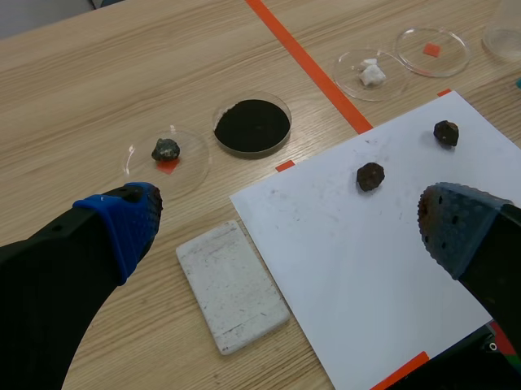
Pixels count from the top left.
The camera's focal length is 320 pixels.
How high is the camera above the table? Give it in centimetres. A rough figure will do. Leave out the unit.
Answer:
28
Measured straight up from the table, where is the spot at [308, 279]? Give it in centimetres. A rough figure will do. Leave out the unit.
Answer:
0
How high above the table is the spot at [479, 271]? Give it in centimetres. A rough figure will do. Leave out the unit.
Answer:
20
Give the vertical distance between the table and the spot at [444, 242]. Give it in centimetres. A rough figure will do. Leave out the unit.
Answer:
19
